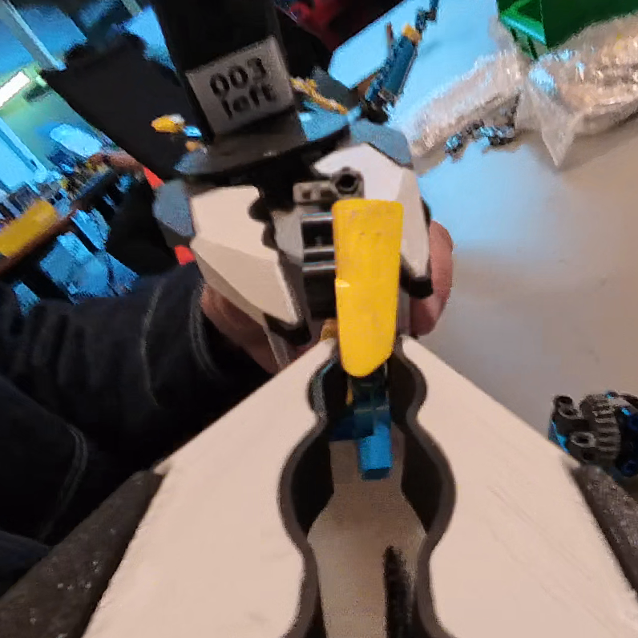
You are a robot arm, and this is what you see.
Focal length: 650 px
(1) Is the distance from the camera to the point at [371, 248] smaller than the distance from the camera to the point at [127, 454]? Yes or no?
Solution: Yes.
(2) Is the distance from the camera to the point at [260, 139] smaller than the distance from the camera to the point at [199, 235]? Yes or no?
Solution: No.
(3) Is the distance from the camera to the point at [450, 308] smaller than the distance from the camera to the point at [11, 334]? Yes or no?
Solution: Yes.
